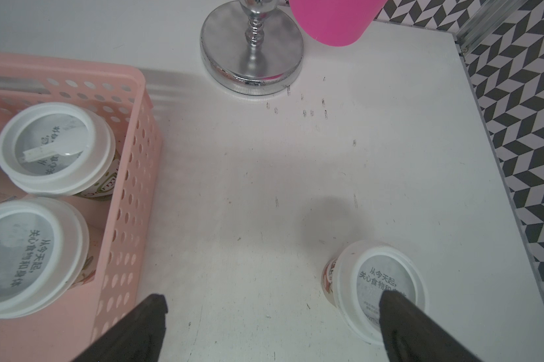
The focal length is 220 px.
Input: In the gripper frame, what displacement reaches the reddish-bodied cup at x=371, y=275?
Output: 3.5 in right, 2.5 in down and 2.6 in forward.
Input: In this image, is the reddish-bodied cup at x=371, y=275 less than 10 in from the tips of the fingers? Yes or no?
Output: Yes.
